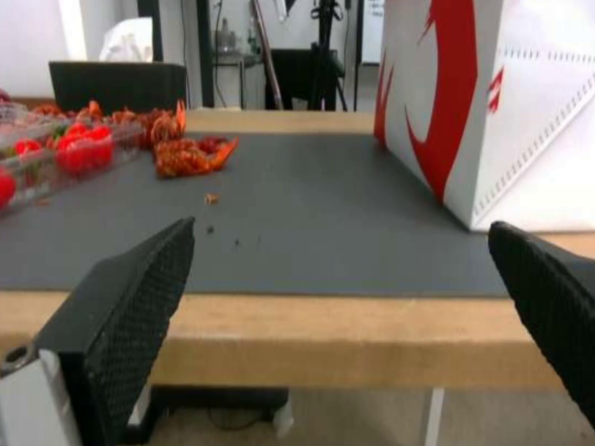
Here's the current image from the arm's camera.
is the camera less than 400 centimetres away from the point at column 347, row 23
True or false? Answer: True
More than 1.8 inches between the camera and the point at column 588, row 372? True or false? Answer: True
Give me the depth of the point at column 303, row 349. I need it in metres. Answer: 0.173 metres
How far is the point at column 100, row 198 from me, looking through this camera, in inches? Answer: 12.9 inches
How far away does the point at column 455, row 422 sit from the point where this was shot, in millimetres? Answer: 1188 millimetres
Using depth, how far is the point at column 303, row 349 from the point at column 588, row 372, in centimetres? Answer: 11.6 centimetres
